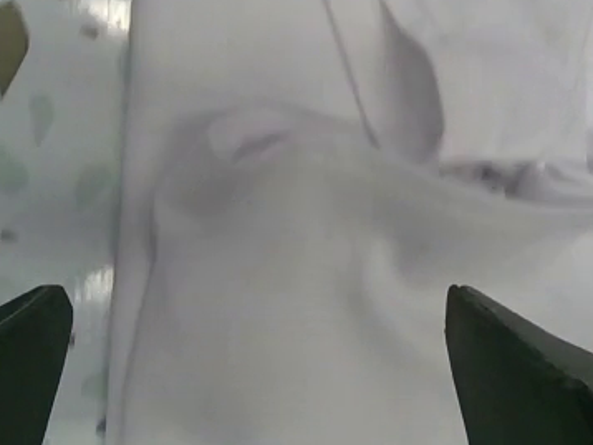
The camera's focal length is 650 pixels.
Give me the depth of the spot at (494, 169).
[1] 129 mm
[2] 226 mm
2
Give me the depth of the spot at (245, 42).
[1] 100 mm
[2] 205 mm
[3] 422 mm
2
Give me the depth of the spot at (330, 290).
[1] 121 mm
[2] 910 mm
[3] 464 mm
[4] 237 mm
4
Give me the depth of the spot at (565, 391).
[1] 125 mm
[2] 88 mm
2
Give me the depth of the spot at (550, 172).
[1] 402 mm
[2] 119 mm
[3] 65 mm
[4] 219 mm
4
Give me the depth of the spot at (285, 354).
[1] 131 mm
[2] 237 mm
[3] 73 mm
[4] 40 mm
2
